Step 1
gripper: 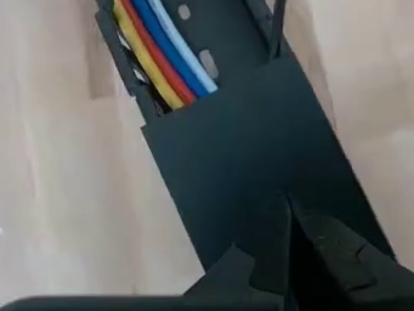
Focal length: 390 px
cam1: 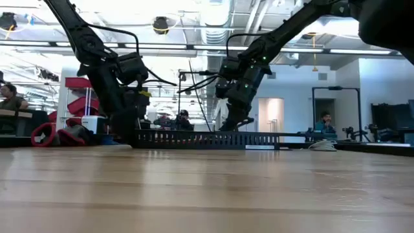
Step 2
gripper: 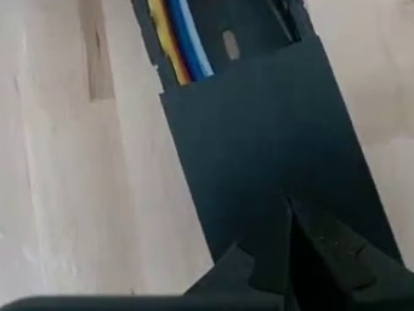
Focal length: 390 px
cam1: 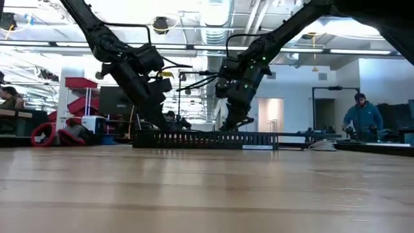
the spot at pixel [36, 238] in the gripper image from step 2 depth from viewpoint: 17.7 cm.
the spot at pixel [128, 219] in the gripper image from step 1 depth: 15.5 cm.
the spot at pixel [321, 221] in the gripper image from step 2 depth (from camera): 8.3 cm.
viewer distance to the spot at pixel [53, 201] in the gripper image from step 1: 16.2 cm.
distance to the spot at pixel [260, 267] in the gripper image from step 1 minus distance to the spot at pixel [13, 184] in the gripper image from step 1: -10.1 cm.
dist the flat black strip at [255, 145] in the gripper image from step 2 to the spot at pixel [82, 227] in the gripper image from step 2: 9.7 cm.
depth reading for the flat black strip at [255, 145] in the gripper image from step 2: 10.9 cm.
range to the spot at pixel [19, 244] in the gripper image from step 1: 16.5 cm.
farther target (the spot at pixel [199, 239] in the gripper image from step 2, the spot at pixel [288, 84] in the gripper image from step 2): The spot at pixel [199, 239] in the gripper image from step 2.
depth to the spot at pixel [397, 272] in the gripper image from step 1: 6.1 cm.
